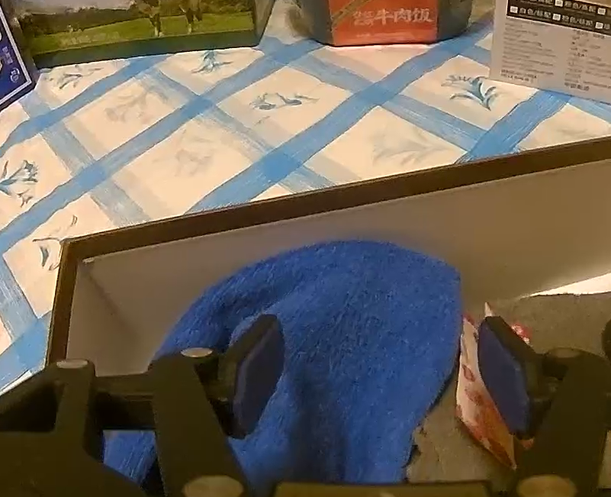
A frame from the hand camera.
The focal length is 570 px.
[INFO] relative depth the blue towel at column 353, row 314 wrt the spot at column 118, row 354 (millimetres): -36
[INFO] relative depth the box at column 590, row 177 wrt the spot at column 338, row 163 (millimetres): -171
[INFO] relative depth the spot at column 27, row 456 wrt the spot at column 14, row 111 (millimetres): -466
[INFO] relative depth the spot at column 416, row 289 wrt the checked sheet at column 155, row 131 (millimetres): -231
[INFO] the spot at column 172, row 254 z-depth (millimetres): 246
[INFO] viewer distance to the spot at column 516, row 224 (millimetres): 263
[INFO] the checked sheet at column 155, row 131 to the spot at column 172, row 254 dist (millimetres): 259
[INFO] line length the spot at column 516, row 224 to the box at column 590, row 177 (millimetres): 43
